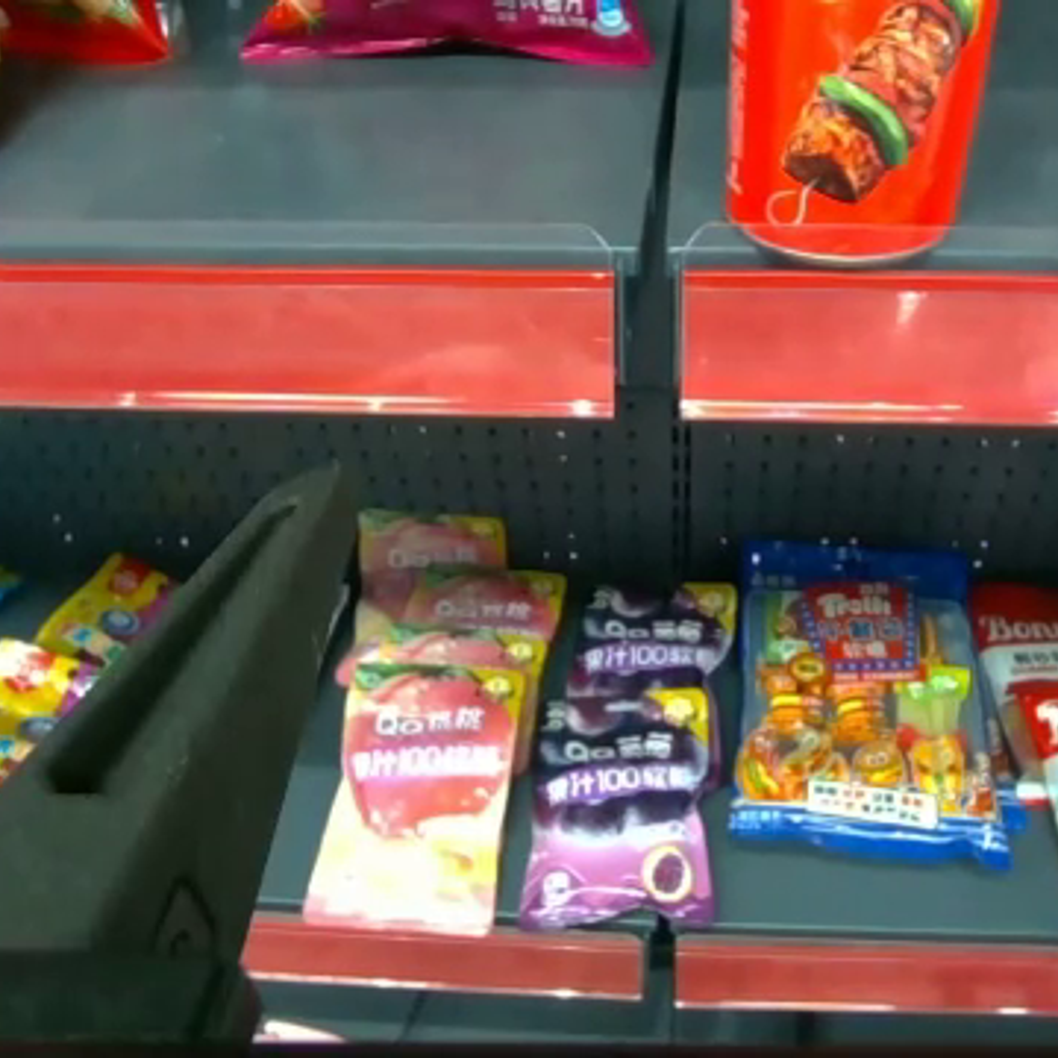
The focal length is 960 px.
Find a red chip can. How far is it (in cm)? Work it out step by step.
Position in the image: (859, 72)
Opposite edges: (729, 126), (970, 134)
Size in the image = sqrt((970 - 729)**2 + (134 - 126)**2) = 241 px
Actual size ~ 6.1 cm
Depth = focal length * actual size / size in the image = 960 * 6.1 / 241 = 24.3 cm
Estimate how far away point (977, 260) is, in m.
0.249
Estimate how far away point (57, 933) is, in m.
0.067
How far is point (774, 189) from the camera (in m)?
0.249
